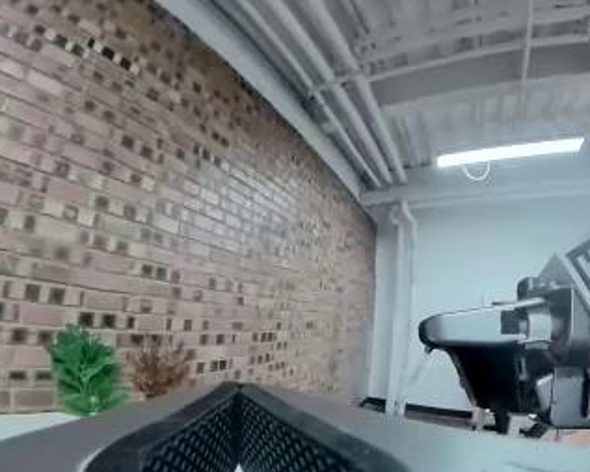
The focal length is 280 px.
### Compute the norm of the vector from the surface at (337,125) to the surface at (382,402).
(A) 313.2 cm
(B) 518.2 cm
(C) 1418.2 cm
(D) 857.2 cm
(A)

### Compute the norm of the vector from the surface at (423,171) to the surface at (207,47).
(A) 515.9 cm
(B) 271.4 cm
(B)

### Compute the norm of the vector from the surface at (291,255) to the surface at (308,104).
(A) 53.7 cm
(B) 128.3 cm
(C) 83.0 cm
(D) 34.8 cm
(B)

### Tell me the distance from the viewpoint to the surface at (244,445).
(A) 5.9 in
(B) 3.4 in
(B)

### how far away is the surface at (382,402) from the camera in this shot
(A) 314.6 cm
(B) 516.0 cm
(A)

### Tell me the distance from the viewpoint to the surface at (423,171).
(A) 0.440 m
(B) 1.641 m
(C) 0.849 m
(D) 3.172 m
(D)

